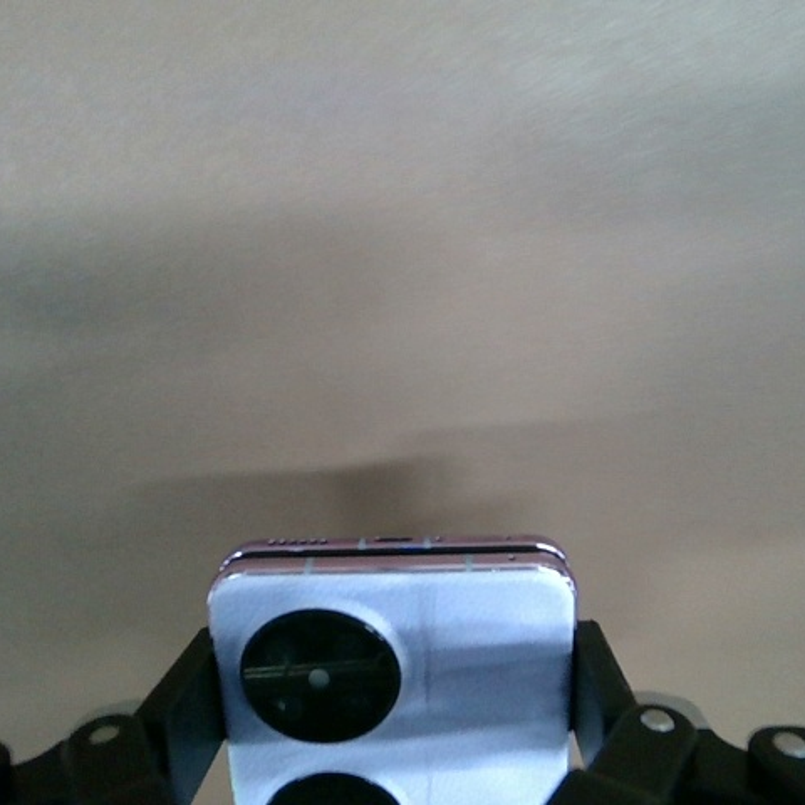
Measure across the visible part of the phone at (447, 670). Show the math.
Real size ≈ 7.0 cm
Edge pixels: (220, 670), (571, 670)
Size in pixels = 571 − 220 = 351 px
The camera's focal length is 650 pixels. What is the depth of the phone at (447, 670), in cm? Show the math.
Depth = focal length × real size / size in pixels = 650 × 7.0 / 351 = 13.0 cm
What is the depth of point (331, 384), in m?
0.19
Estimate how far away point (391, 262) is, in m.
0.18
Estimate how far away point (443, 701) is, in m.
0.13
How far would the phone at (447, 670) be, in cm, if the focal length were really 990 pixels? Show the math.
Depth = focal length × real size / size in pixels = 990 × 7.0 / 351 = 19.7 cm
